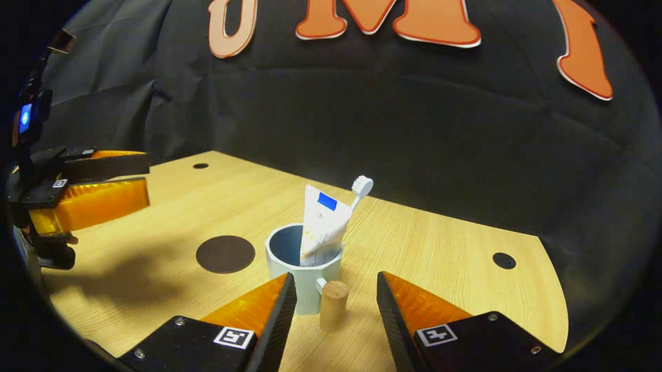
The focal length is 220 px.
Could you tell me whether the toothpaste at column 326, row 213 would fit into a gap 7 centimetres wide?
yep

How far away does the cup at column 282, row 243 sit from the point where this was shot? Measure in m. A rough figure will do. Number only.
0.24

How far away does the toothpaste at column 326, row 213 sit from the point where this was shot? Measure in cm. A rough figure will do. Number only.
17

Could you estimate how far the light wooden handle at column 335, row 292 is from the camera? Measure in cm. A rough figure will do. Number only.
16

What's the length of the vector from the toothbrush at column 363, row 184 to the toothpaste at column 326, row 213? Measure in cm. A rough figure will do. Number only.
7

